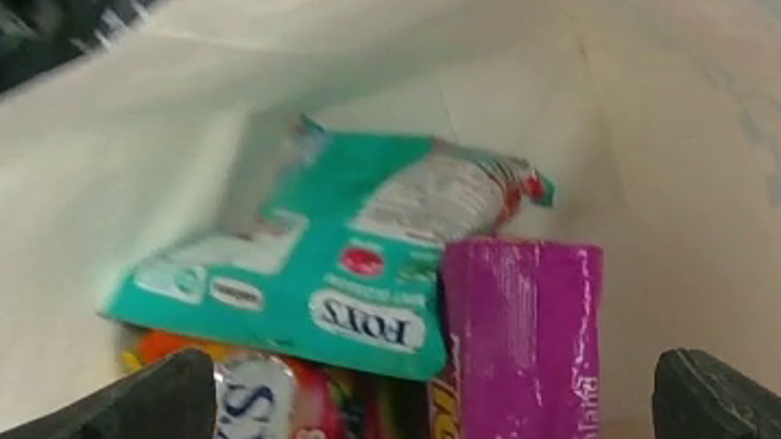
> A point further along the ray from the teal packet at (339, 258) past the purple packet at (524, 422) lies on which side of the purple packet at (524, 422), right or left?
right
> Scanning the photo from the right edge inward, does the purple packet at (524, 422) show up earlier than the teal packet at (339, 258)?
yes
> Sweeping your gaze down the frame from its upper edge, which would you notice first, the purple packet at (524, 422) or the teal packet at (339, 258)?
the teal packet
